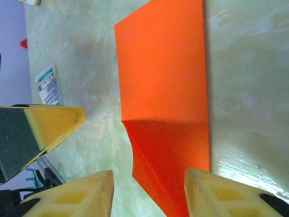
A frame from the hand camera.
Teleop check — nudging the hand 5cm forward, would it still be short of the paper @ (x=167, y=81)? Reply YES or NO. YES
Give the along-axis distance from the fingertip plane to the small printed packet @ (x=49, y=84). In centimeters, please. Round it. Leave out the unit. 27
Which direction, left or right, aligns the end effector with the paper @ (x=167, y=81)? right
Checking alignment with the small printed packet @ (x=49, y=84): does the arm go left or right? left
